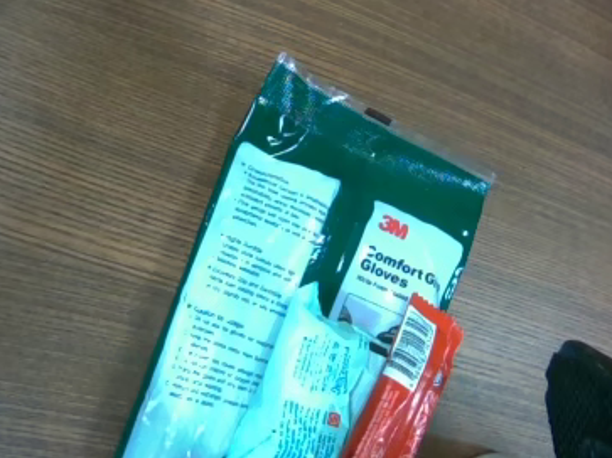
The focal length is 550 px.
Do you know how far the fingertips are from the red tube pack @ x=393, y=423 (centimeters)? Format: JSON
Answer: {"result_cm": 14.6}
